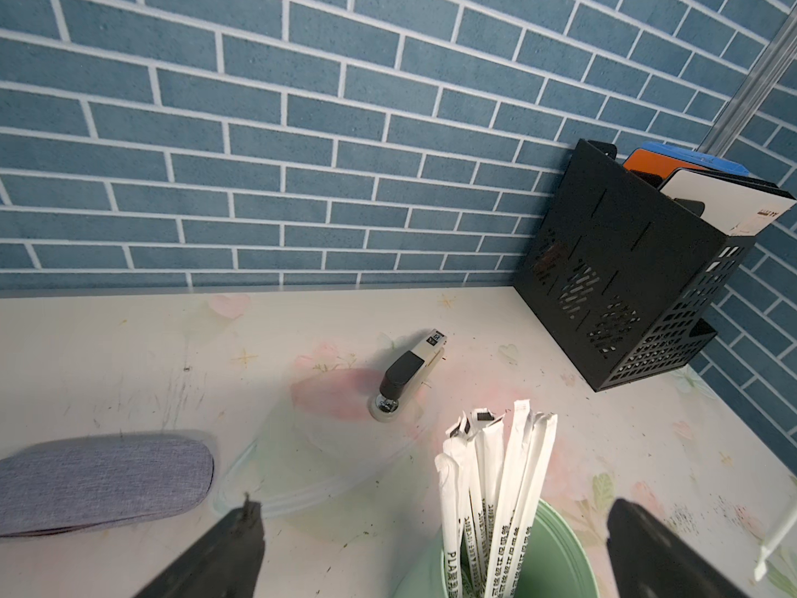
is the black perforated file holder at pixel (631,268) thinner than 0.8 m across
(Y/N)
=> Y.
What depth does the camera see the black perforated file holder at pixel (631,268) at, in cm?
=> 49.9 cm.
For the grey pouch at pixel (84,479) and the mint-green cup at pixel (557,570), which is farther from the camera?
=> The grey pouch.
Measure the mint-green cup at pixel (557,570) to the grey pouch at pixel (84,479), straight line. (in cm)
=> 37.2 cm.
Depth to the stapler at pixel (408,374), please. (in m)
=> 0.429 m.
